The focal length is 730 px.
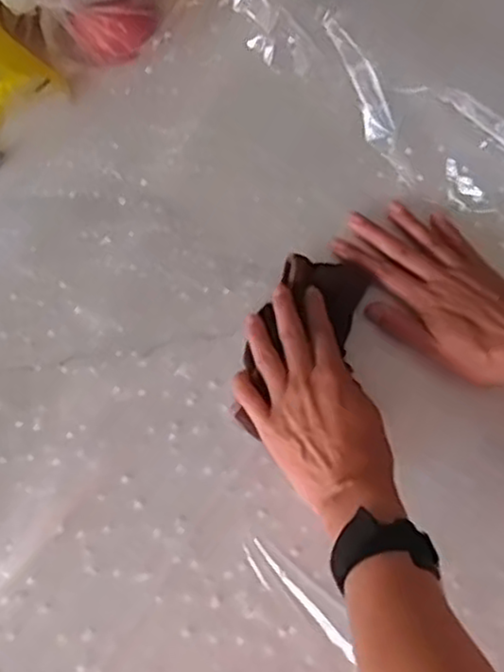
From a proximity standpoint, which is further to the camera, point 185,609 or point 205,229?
point 205,229

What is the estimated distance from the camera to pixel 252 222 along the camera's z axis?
0.631 metres

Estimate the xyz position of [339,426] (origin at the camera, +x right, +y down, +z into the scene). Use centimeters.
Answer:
(6.3, 6.5, 52.3)

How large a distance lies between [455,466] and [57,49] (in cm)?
50.7

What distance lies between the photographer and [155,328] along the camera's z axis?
60.3cm

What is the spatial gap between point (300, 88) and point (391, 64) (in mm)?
86

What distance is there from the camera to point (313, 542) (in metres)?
0.546

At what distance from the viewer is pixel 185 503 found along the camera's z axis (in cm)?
55.9

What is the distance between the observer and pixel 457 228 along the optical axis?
64.4 centimetres

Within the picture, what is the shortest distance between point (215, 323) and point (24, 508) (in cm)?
21.3

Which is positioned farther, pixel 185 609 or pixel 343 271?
pixel 343 271

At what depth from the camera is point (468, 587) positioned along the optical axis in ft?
1.781

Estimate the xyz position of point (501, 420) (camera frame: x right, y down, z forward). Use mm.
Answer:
(195, 66, 581)

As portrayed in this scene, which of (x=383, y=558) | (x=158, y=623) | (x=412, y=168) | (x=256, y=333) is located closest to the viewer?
(x=383, y=558)

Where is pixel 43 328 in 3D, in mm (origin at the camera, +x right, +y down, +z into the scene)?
(-167, -6, 580)

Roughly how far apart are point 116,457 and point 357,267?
255mm

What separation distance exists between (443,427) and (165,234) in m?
0.278

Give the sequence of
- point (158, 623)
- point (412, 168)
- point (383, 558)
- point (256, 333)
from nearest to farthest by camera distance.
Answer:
point (383, 558) → point (158, 623) → point (256, 333) → point (412, 168)

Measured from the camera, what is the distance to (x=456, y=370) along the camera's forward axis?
0.587 metres

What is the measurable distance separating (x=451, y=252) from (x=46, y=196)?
0.333 m

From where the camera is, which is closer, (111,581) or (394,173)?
(111,581)

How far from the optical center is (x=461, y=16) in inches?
27.72

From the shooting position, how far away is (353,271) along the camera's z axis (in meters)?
0.625
